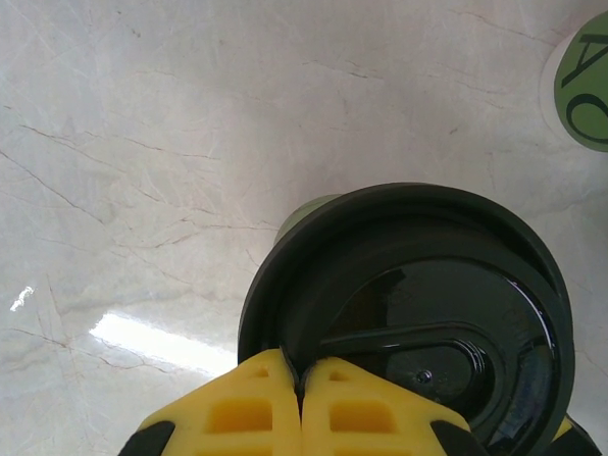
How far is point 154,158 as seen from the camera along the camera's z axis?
19.0 cm

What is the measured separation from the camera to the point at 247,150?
0.637ft

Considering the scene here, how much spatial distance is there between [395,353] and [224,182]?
0.422 feet

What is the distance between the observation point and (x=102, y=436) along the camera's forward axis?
0.212 metres

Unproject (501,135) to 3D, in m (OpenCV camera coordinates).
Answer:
(0.103, -0.048, 0.208)

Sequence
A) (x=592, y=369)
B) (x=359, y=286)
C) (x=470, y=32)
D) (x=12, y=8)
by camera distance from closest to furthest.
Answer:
(x=359, y=286), (x=12, y=8), (x=470, y=32), (x=592, y=369)

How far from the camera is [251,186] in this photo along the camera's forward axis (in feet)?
0.648

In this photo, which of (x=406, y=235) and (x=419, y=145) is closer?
(x=406, y=235)

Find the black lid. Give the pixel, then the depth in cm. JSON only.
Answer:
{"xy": [438, 317], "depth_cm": 9.2}

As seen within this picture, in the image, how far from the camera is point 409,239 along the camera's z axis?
8.3 centimetres

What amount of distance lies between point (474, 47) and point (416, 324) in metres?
0.165

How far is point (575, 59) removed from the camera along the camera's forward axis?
0.180 meters

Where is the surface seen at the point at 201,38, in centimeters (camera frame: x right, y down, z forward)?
(-4.7, -8.7, 18.2)

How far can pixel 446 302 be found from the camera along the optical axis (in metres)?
0.090

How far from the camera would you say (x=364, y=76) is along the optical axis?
0.637 ft

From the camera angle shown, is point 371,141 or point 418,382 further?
point 371,141

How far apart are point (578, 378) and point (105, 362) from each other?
27.4 cm

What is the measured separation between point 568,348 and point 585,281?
16.7 cm
